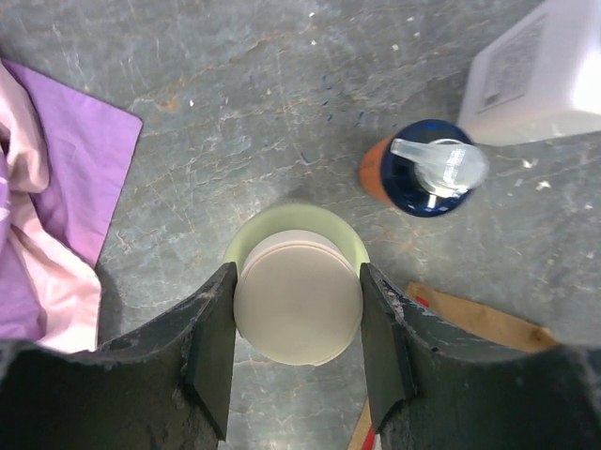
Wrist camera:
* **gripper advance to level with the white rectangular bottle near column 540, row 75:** 109 mm.
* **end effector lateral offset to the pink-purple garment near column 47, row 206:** Left: 247 mm.
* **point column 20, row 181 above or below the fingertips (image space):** Above.
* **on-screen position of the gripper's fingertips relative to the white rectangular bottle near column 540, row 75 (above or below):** Below.
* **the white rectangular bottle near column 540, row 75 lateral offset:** Right: 132 mm.
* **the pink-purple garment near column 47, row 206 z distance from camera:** 350 mm.
